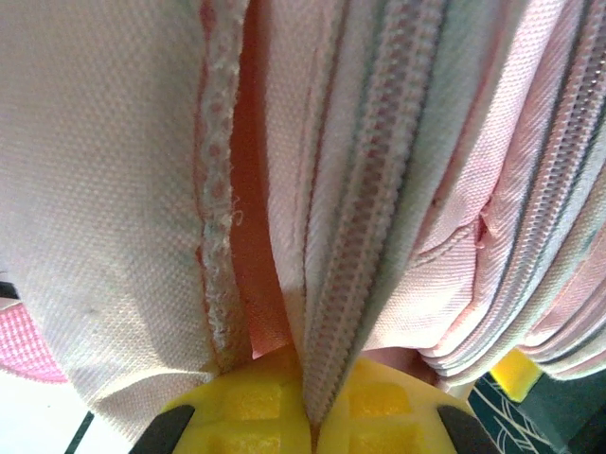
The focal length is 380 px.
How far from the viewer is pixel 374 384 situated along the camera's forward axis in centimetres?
7.9

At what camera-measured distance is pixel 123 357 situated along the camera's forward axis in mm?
90

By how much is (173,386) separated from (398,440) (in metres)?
0.060

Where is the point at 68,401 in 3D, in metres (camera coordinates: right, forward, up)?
(-0.073, 0.116, -0.054)

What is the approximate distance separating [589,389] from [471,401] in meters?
0.622

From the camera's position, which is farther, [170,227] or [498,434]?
[498,434]

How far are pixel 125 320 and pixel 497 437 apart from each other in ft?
2.709

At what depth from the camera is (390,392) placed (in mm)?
78

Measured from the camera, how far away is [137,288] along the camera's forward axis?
0.080 m

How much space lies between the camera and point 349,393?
77 mm

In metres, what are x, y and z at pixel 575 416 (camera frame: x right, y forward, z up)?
(0.148, 0.201, -0.101)

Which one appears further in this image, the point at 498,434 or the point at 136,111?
the point at 498,434

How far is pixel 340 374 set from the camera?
0.079 metres

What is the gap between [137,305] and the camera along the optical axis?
3.24 inches

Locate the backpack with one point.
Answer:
[104, 189]

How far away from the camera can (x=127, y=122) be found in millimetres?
66

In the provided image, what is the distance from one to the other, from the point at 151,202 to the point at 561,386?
0.232m
